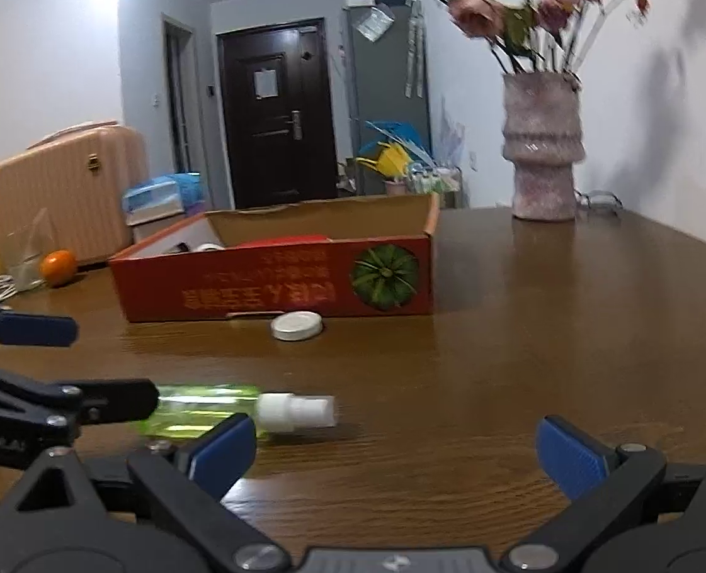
range to pixel (257,64) - 4.54 metres
distance camera to pixel (31,131) - 2.58 metres
distance between pixel (257,64) and pixel (535,224) - 4.68 metres
pixel (323,127) depth - 4.78 metres
